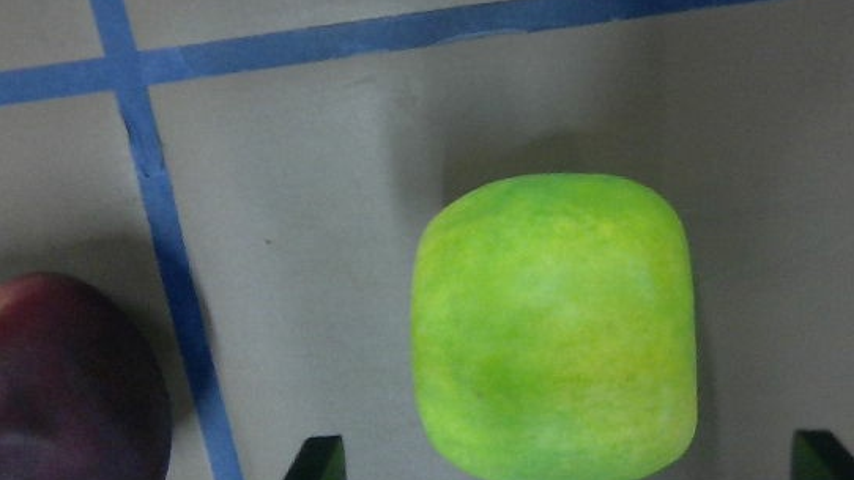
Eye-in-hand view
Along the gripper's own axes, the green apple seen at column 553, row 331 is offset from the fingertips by 0.2 cm left, 2.7 cm up and 0.1 cm forward.
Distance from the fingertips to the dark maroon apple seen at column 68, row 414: 12.9 cm.
